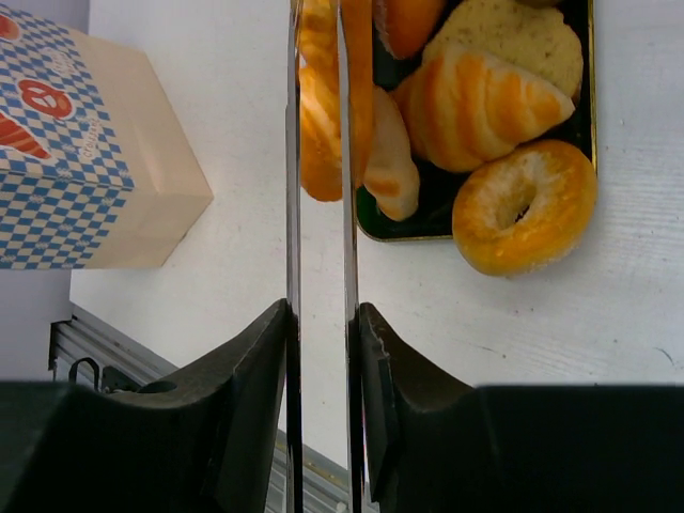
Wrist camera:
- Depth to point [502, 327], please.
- Point [502, 327] sits about 0.312 m away.
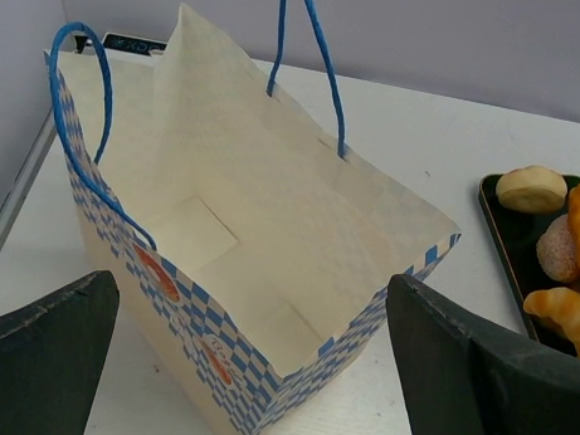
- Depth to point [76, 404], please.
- Point [76, 404] sits about 0.118 m away.
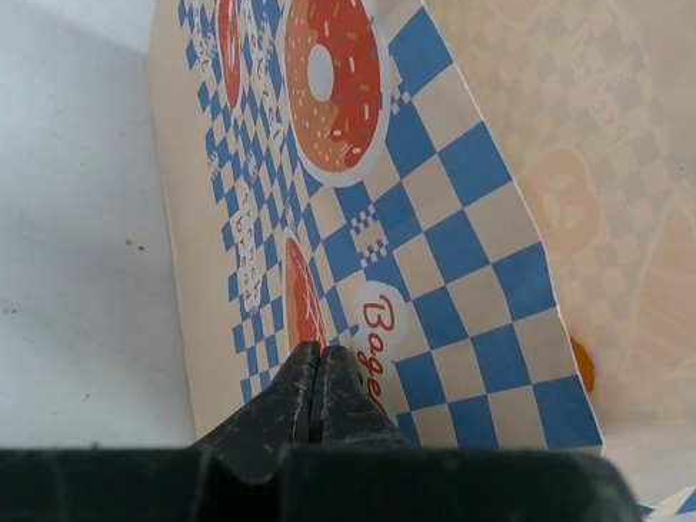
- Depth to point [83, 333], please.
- Point [83, 333] sits about 0.323 m away.
